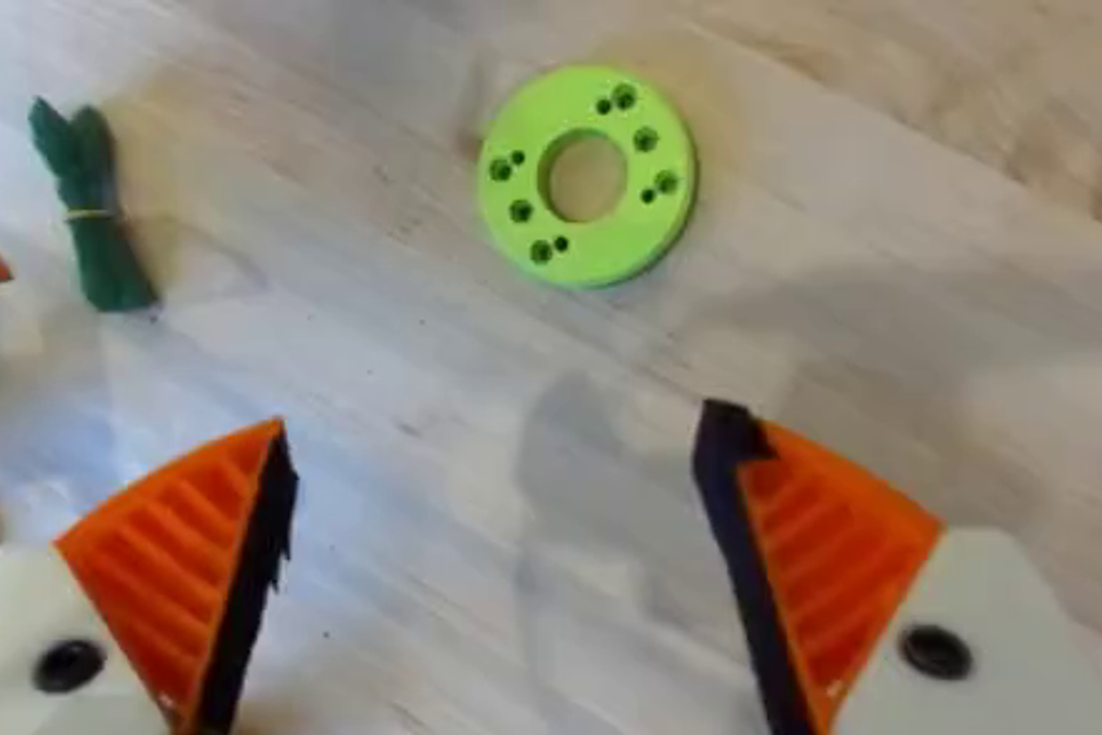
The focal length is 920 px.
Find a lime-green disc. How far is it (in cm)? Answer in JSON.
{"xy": [585, 173], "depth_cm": 39.5}
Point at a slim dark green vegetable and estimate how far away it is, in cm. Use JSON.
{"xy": [88, 203], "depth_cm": 43.6}
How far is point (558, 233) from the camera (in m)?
0.391
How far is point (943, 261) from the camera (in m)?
0.374
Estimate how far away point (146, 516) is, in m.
0.185
